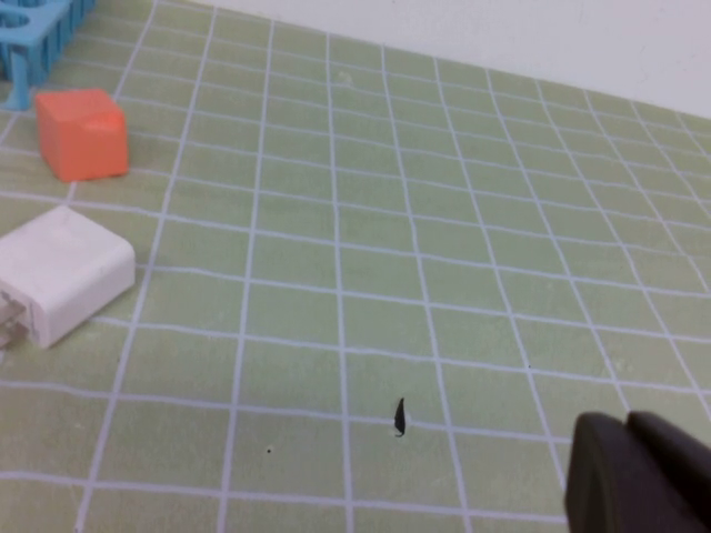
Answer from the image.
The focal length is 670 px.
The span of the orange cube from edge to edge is fifty millimetres.
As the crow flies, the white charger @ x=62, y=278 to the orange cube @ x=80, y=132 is one hundred seven millimetres.
